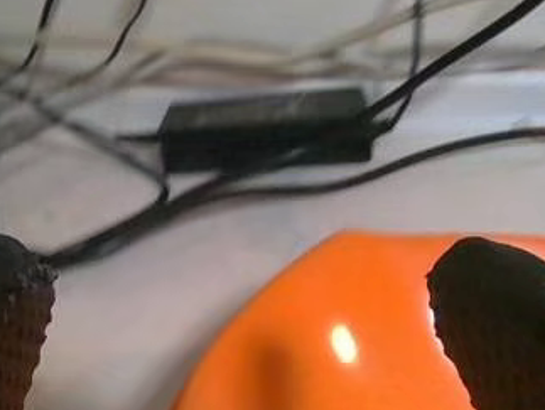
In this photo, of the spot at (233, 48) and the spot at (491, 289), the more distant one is the spot at (233, 48).
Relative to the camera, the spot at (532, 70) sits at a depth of 45.6cm.
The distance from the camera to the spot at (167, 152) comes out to 44.0cm.
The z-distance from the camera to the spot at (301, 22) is 46.6cm.
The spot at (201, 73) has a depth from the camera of 47.6cm.
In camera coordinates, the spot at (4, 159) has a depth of 48.3cm.
